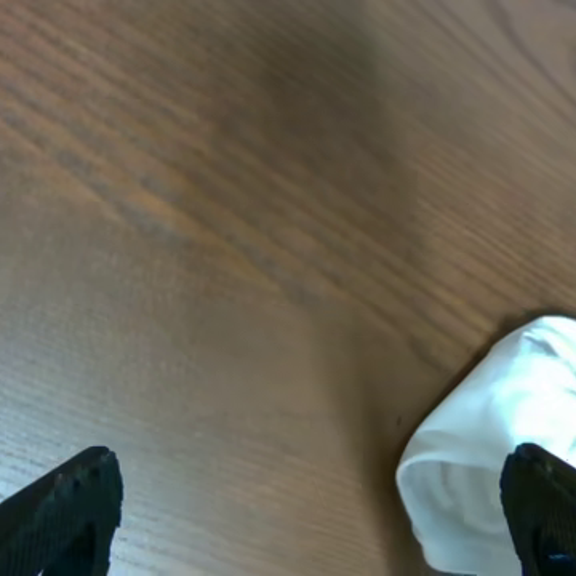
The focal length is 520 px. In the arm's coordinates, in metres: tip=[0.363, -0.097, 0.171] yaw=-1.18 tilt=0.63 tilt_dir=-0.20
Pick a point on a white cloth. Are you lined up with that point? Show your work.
White cloth: pixel (575, 391)
Going straight down, the gripper lands at: (177, 373)
Error right in the image ≈ 0.213 m
Error up in the image ≈ -0.011 m
Image right, in the arm's axes = (cos(yaw), sin(yaw)) = (cos(-1.18), sin(-1.18)) = (0.381, -0.925)
Image up, in the arm's axes = (-sin(yaw), cos(yaw)) = (0.925, 0.381)
Move = error right * image right + error up * image up = 0.213 * (0.381, -0.925) + (-0.011) * (0.925, 0.381) = (0.071, -0.201) m
Target = tip + move = (0.363, -0.097) + (0.071, -0.201) = (0.434, -0.298) m
Distance to move = sqrt(0.071^2 + (-0.201)^2) = 0.213 m
Lined up (within 0.02 m)? 0.213 >= 0.02, so no
